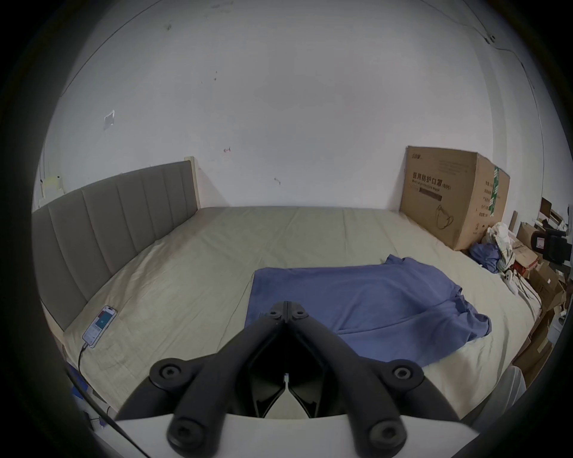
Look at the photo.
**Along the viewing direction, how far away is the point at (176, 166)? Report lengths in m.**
0.819

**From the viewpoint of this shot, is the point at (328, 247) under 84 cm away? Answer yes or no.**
yes

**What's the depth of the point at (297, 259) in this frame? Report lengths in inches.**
22.0

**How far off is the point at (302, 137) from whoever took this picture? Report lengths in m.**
0.960

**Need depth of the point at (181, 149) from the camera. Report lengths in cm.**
98.4

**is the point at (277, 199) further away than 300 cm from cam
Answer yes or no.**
no

